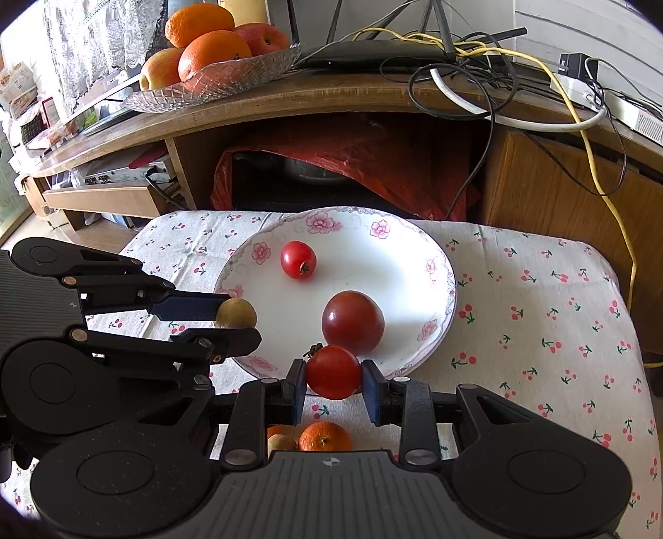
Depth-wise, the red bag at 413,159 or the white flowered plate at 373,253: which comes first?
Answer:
The white flowered plate.
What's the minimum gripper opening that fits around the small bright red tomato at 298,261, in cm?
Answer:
3.0cm.
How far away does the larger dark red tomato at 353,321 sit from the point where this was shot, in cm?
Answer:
18.8cm.
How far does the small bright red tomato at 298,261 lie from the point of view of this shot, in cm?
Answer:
24.5cm.
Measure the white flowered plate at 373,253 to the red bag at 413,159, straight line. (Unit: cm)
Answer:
18.9cm.
